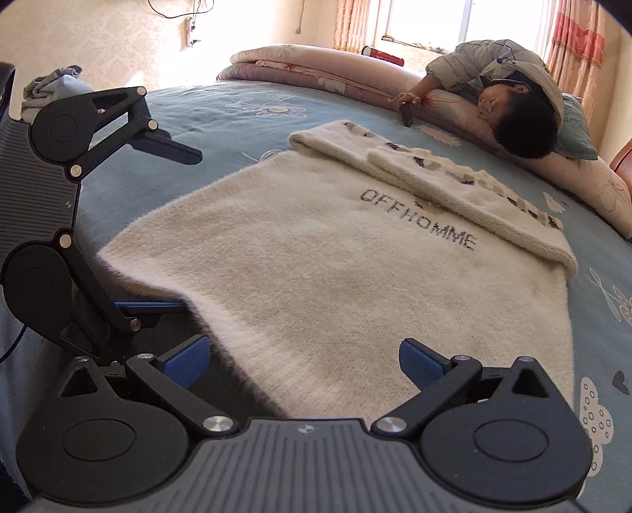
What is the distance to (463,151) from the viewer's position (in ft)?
2.22

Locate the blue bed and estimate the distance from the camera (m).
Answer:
(237, 118), 0.598 m

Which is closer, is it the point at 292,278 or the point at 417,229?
the point at 292,278

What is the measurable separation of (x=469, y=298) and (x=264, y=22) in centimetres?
253.0

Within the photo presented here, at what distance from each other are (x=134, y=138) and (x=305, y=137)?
0.33 m

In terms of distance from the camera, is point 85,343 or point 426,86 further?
point 426,86

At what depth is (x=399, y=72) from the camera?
86.1cm

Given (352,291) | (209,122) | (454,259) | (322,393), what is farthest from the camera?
(209,122)

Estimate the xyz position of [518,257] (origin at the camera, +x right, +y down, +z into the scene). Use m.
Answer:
(0.264, -0.018, 0.300)

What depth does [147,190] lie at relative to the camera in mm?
342

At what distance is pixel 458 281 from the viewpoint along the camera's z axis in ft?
0.84

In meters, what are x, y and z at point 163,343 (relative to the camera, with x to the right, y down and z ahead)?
(-0.103, 0.052, 0.191)

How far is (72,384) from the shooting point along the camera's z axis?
6.2 cm

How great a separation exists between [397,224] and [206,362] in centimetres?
26.0

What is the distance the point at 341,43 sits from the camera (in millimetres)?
2081

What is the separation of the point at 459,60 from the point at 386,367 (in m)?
1.04

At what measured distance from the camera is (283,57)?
1.06 m

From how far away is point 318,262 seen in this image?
0.838 feet
